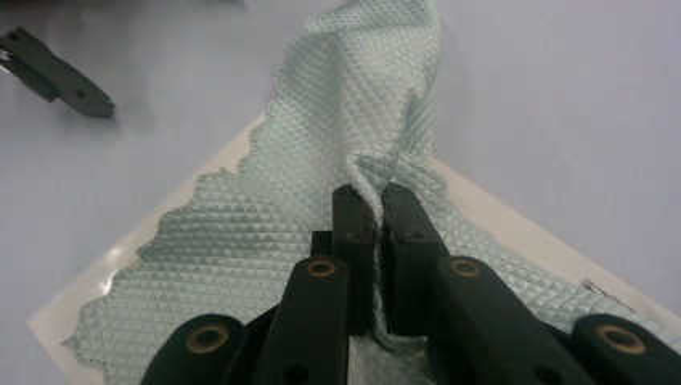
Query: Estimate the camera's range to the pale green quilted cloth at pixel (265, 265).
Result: about 97 mm
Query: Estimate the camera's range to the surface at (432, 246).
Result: about 71 mm
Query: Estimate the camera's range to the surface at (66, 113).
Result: about 164 mm
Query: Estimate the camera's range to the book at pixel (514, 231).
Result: about 129 mm
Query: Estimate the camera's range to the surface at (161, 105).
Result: about 164 mm
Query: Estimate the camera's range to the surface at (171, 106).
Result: about 163 mm
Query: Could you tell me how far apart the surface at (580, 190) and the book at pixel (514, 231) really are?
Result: about 33 mm
